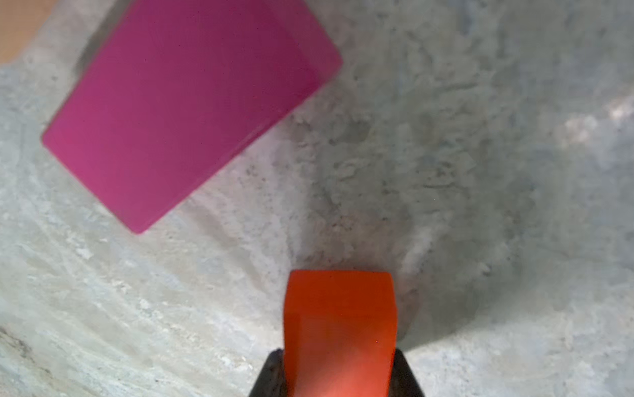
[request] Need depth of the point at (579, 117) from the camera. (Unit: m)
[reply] 0.058 metres
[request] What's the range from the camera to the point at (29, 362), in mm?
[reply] 167 millimetres
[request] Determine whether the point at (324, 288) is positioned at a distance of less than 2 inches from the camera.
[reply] No
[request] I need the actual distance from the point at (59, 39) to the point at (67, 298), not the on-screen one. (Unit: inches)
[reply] 3.7 inches
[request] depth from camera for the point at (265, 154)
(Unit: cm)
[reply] 7.8 centimetres
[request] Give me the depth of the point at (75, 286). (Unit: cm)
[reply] 12.5 centimetres
